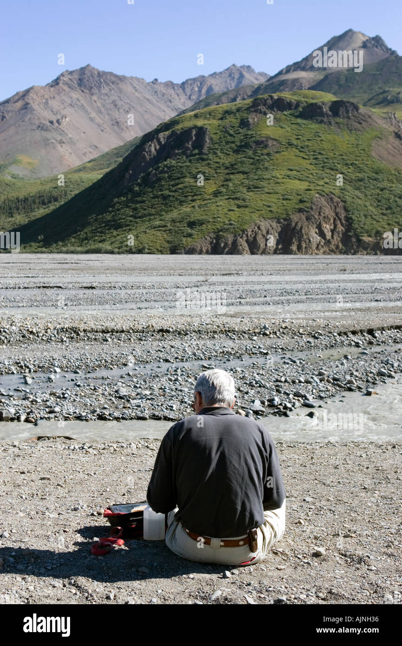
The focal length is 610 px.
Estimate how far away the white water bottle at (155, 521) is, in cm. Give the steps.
Endpoints: (148, 506), (147, 540)
True size ≈ 28.9 cm
Apparent size = sqrt((148 - 147)^2 + (540 - 506)^2) = 34 px
Distance from the camera = focal length * true size / apparent size = 610 * 28.9 / 34 = 518.5 cm
